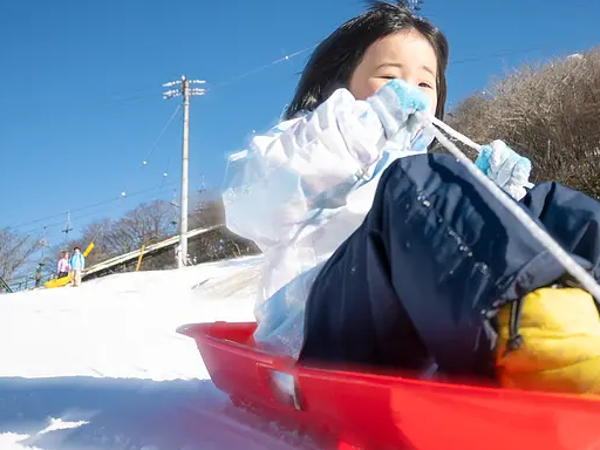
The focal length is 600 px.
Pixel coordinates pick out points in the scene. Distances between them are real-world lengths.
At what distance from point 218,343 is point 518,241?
777 mm

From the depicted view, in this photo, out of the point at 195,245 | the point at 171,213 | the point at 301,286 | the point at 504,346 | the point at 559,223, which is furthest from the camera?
the point at 171,213

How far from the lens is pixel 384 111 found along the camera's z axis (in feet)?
4.32

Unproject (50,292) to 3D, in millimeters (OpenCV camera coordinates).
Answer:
(-3291, 885, 8715)

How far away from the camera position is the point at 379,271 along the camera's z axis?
0.92 m

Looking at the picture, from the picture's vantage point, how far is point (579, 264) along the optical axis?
0.78m

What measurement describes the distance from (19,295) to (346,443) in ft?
26.0

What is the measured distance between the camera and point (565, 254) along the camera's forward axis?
0.69 metres

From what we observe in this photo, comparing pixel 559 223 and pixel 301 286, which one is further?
pixel 301 286

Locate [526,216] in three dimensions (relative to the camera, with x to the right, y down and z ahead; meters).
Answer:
(0.30, -0.01, 0.75)

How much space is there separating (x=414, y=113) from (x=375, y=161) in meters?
0.14

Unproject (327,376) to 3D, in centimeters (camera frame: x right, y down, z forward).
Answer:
(4, 22, 87)

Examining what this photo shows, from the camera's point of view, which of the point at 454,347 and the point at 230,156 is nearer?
the point at 454,347

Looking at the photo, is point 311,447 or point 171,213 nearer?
point 311,447

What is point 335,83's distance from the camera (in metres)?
1.80

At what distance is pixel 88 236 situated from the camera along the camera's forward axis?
113ft

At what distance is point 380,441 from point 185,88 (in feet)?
63.2

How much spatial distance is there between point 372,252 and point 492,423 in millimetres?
338

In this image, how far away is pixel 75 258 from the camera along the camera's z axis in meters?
13.7

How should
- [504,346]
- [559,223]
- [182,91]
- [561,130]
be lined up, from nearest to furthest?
[504,346]
[559,223]
[561,130]
[182,91]

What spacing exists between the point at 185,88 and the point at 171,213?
45.2 feet

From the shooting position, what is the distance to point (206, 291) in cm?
718

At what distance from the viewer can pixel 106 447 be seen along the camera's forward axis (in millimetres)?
1197
